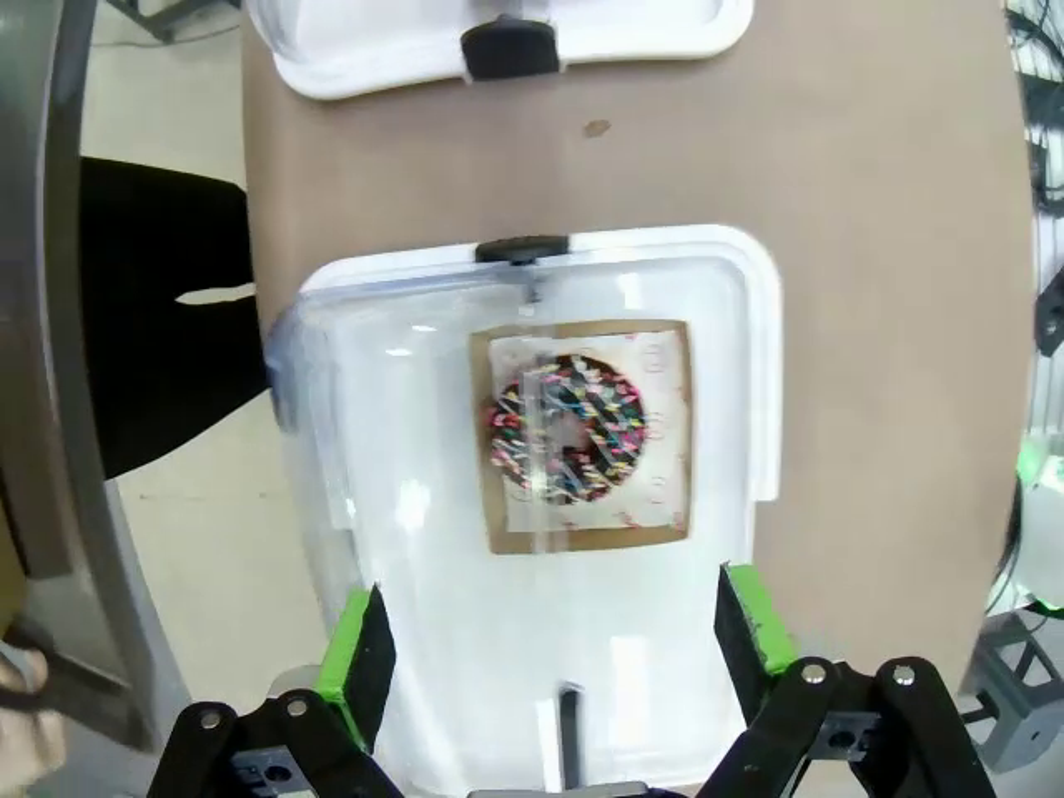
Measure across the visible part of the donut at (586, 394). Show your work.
Physical size ≈ 9.2 cm
Edge pixels: (515, 483), (622, 376)
Apparent size = √((622 − 515)² + (483 − 376)²) = 151 px
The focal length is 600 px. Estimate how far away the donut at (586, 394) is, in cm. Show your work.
Depth = focal length × physical size / apparent size = 600 × 9.2 / 151 = 36.6 cm
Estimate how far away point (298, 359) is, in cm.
36.9
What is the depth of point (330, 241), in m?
0.37
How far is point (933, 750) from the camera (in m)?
0.07
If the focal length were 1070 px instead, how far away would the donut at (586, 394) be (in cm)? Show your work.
Depth = focal length × physical size / apparent size = 1070 × 9.2 / 151 = 65.2 cm
